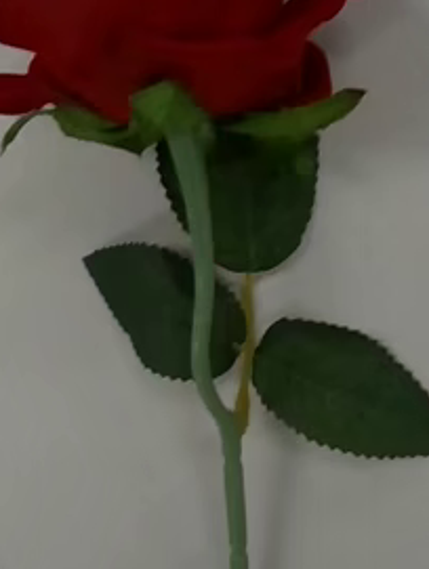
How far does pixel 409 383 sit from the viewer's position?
0.717 ft

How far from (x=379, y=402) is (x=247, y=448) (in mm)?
43

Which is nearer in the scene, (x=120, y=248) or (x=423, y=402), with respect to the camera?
(x=423, y=402)

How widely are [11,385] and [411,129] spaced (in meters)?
0.147

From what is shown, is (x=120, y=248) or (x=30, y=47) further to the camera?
(x=120, y=248)

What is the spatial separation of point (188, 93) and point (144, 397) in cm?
10.8

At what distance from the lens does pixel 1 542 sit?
27.6 centimetres

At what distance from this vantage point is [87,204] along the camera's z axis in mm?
250

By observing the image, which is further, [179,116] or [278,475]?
[278,475]

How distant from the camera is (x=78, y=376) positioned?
25.8cm

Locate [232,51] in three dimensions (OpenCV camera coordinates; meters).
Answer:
(0.003, -0.045, 0.163)

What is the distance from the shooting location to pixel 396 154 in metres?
0.216

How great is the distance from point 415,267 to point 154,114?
0.275 feet

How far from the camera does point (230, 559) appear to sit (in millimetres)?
235

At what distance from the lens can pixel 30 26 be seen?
0.179 meters

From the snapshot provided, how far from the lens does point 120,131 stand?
198mm

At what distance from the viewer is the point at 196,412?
9.61 inches

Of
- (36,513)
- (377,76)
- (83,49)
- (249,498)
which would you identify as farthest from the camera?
(36,513)

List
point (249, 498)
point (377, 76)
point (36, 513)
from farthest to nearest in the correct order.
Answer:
point (36, 513) > point (249, 498) > point (377, 76)

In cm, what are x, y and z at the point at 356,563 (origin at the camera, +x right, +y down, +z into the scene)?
(4.1, 8.0, 23.1)

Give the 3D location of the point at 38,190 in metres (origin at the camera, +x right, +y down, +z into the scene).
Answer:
(-0.054, -0.028, 0.255)
